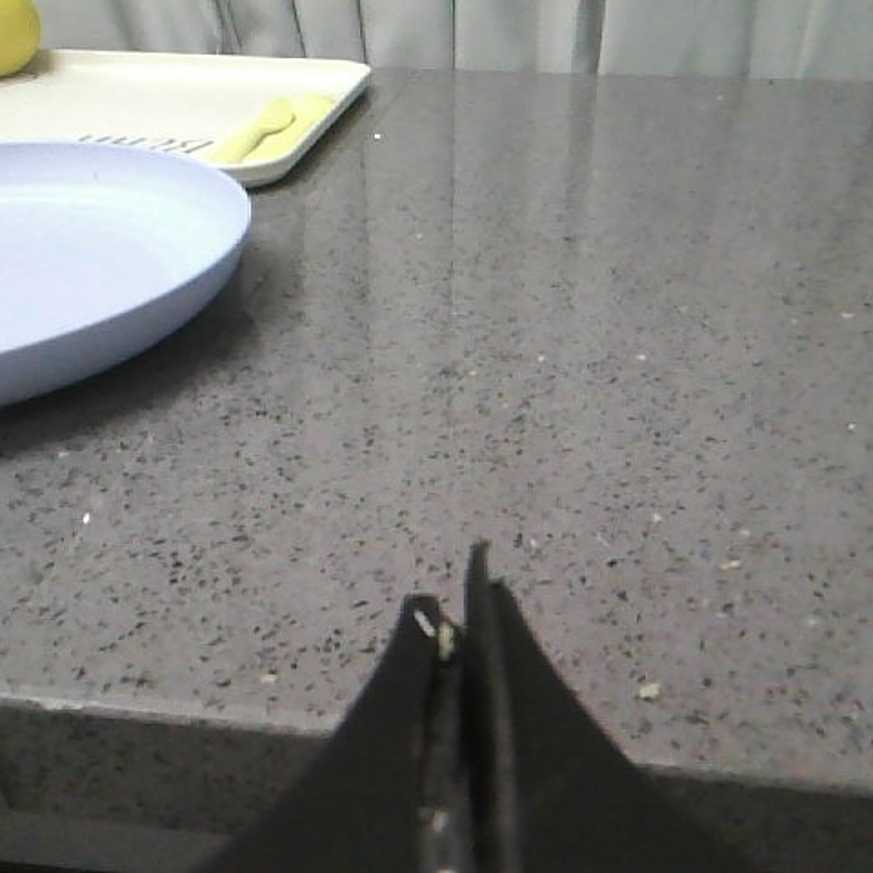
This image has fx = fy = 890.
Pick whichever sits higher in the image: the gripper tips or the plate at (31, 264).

the plate at (31, 264)

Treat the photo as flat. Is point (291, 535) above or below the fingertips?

above

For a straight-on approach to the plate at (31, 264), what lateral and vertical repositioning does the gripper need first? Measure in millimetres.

left by 171 mm; up by 0 mm

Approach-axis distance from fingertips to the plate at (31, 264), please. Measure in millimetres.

263 mm

